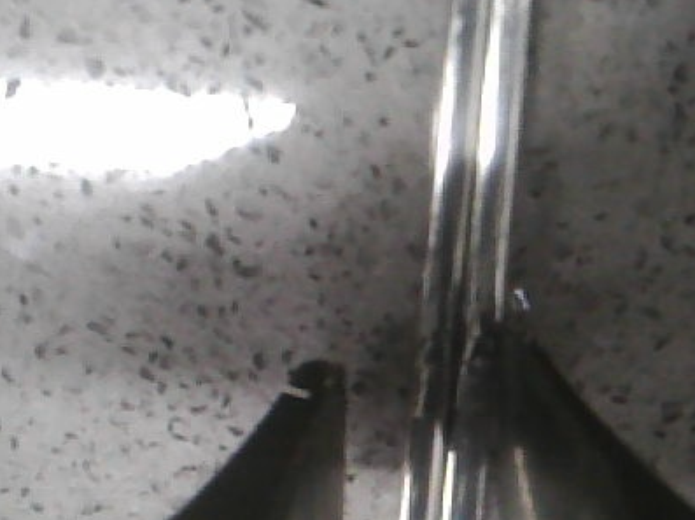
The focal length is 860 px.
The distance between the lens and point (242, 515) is 8 centimeters.
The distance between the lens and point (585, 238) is 12 centimeters.
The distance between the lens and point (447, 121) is 12 centimeters.
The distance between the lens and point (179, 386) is 13 centimeters.
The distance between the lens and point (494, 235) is 12 centimeters.
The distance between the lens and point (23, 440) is 14 centimeters.
